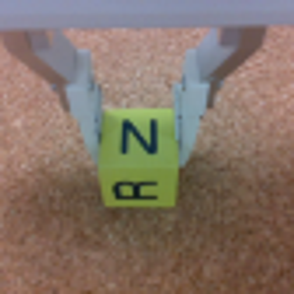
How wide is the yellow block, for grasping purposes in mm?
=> 35
